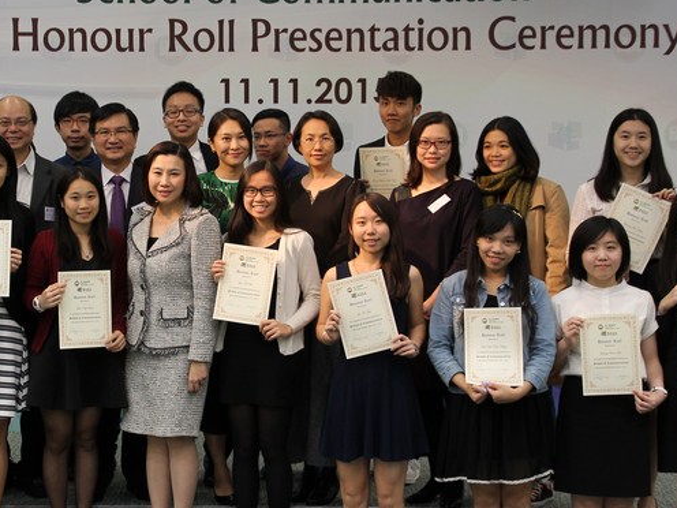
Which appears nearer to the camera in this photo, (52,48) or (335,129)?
(335,129)

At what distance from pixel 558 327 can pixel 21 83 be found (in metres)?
3.50

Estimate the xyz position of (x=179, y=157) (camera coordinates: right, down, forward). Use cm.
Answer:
(-63, -38, 437)

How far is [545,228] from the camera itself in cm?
466

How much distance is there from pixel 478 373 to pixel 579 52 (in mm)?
2894

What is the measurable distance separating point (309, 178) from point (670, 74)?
2715 millimetres

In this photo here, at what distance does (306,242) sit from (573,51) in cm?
270

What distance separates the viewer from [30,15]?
616 cm

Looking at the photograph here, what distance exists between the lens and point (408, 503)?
4877mm

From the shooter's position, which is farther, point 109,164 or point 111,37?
point 111,37

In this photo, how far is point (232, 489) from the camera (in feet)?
16.1

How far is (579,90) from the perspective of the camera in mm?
6407

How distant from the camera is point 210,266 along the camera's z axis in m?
4.37

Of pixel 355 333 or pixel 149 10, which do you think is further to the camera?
pixel 149 10

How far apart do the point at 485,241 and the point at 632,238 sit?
69 centimetres

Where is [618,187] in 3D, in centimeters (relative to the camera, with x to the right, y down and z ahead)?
(114, -27, 464)

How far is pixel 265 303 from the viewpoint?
425 centimetres

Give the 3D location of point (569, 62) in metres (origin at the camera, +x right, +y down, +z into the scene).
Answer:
(1.31, -1.09, 6.38)

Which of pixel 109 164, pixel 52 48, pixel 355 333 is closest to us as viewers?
pixel 355 333

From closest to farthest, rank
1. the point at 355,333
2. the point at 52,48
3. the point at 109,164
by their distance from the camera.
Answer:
the point at 355,333 < the point at 109,164 < the point at 52,48

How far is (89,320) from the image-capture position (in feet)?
14.2

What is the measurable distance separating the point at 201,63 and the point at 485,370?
295cm

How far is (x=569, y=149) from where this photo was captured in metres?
6.46
